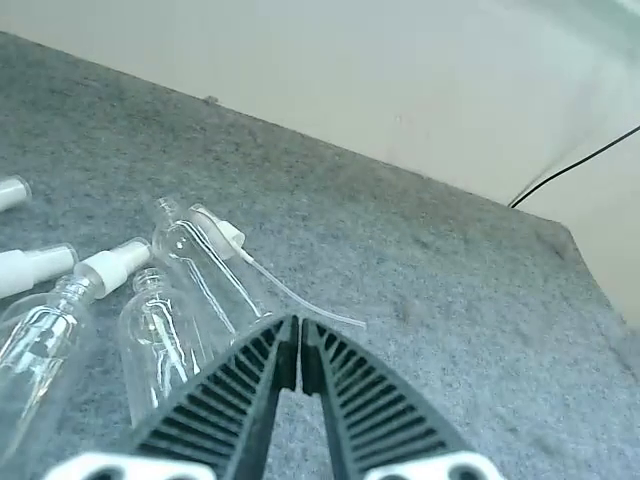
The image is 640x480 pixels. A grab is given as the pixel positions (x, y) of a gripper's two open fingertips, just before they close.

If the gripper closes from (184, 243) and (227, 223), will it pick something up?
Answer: Yes

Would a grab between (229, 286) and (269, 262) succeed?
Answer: No

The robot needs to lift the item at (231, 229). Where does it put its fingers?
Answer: [[201, 273], [226, 204]]

